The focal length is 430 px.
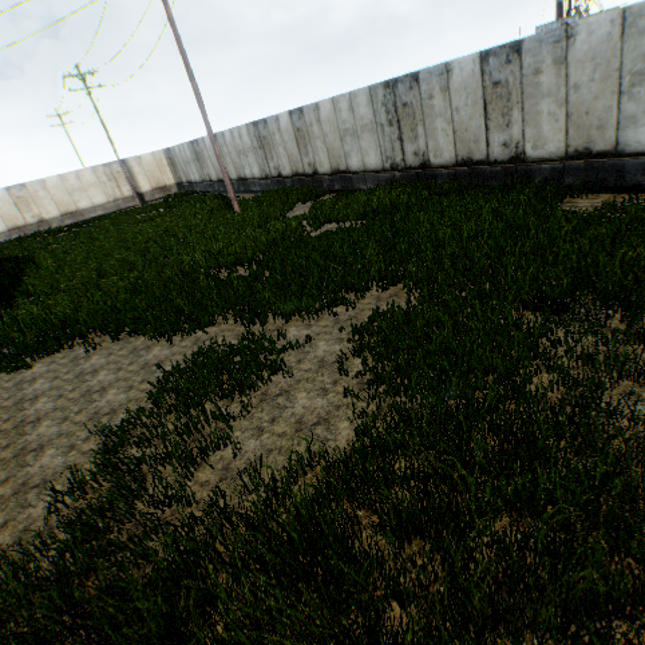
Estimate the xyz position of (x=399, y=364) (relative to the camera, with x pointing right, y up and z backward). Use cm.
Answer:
(106, -57, -570)

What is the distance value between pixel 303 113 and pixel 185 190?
22.3 meters

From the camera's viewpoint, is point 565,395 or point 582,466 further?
point 565,395

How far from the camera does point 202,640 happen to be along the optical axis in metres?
2.70

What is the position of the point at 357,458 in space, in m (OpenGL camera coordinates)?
(0.37, -1.37, -4.24)

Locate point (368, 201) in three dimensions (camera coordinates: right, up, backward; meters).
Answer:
(1.68, 4.23, -15.19)

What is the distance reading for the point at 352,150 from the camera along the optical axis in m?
18.0

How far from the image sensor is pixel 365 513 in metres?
3.82

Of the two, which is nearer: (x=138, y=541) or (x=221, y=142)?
(x=138, y=541)

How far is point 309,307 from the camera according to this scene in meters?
8.26

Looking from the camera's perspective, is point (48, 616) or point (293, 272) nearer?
point (48, 616)

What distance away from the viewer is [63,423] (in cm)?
692

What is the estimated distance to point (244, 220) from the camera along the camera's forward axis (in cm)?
1788

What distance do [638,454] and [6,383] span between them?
1059 centimetres

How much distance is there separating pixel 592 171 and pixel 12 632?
13224 mm

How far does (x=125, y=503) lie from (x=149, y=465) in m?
0.82

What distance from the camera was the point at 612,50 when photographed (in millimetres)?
9213

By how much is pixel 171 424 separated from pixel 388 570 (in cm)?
401

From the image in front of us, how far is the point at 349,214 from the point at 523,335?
991 centimetres

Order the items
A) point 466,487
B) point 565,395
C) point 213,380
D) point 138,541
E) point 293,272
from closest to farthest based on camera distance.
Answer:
point 466,487 < point 138,541 < point 565,395 < point 213,380 < point 293,272

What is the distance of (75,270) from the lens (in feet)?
55.2

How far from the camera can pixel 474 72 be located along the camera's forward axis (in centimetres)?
1216

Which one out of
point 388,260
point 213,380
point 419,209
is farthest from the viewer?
point 419,209
